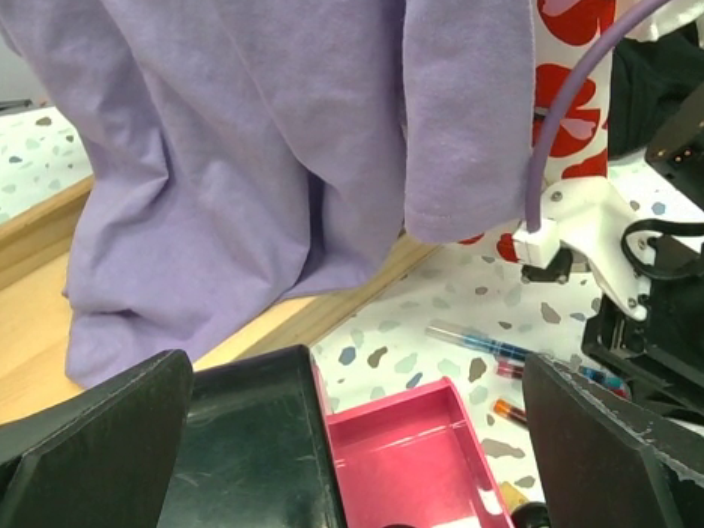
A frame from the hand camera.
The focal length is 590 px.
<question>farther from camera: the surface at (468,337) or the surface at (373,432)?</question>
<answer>the surface at (468,337)</answer>
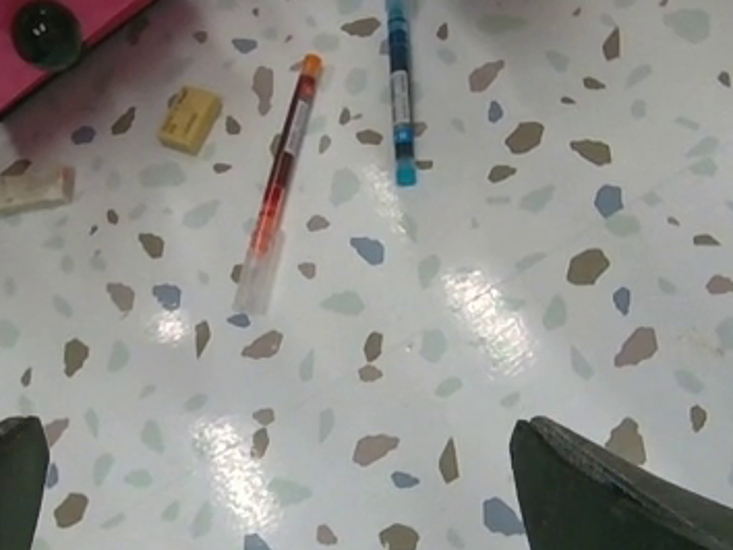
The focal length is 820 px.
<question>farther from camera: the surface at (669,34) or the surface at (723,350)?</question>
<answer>the surface at (669,34)</answer>
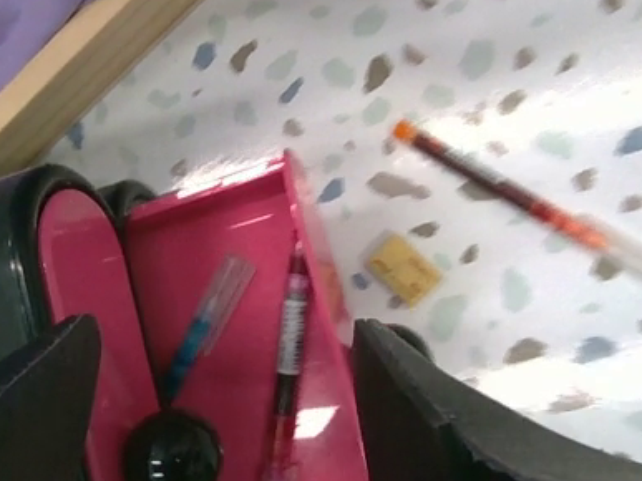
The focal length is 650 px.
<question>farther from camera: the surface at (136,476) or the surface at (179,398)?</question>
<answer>the surface at (179,398)</answer>
